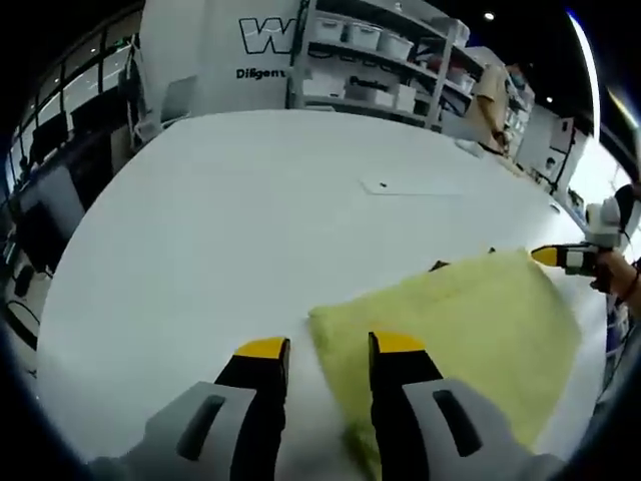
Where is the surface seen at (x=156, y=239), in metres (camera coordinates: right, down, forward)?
(-0.170, 0.000, 0.166)

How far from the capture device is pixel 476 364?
11.3 cm

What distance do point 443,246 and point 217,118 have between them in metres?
0.695

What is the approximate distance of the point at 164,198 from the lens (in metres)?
0.213

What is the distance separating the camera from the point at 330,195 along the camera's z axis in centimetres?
25.5

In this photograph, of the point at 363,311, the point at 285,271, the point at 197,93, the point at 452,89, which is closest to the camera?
the point at 363,311

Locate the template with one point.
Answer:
[439, 266]

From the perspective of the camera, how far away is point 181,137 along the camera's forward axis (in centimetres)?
39.1

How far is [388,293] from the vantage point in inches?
6.25

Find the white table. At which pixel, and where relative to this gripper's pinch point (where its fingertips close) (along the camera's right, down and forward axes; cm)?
[220, 230], offset (-9.8, -6.0, 6.4)

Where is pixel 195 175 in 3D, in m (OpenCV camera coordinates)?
(-0.189, -0.094, 0.259)

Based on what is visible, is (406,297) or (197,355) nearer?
(197,355)

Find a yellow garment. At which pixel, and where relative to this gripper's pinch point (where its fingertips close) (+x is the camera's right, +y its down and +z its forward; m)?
[461, 331], offset (0.114, 0.024, 0.012)

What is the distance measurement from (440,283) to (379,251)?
0.066 m

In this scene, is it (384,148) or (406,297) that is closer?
(406,297)

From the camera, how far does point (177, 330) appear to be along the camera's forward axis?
0.113 meters

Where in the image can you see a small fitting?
[381,185]

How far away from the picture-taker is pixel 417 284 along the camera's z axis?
0.167m

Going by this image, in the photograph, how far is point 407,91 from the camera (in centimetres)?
172.0

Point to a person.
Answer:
[493, 90]

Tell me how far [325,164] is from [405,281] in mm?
227

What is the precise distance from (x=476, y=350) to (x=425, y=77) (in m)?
3.073
